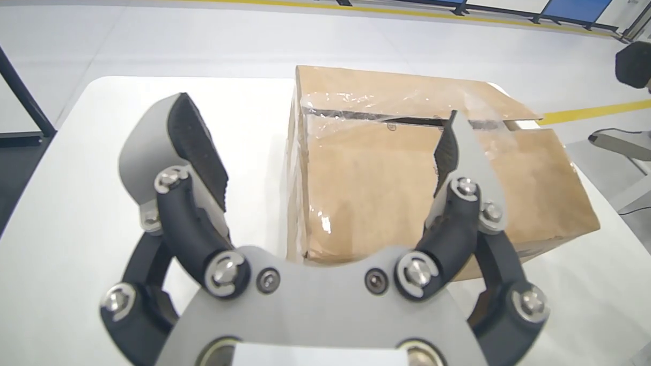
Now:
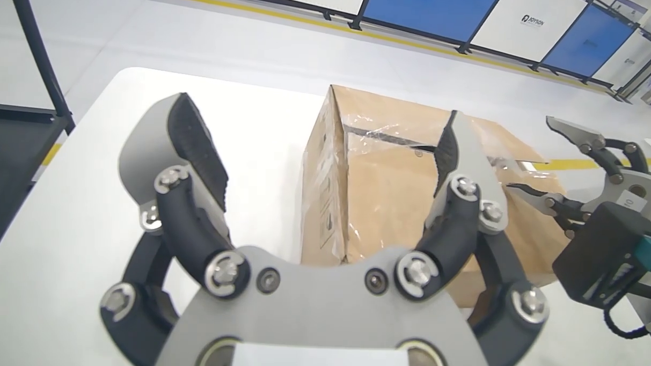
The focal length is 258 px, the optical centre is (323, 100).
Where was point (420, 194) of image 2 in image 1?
[394, 171]
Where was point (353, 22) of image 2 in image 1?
out of view
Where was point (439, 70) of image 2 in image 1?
[436, 36]
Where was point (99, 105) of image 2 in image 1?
[71, 120]
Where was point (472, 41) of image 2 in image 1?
[467, 1]
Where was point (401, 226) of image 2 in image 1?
[371, 209]
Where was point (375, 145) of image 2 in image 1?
[339, 125]
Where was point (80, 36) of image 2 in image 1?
[67, 54]
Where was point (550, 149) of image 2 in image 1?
[558, 101]
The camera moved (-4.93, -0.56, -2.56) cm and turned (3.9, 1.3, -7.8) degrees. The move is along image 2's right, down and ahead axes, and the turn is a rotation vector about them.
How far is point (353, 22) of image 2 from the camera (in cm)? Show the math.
Same point in image 1: out of view, so can't triangulate
Estimated depth ≈ 265.0 cm
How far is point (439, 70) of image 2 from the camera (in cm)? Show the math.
Same point in image 1: (436, 36)
Lens distortion: small
Without the rotation = (436, 36) rotated by (-3.9, -1.3, 7.8) degrees = (434, 70)
Shift in x = 434 - 439 = -5 px, too small to triangulate
Estimated depth ≈ 250.4 cm
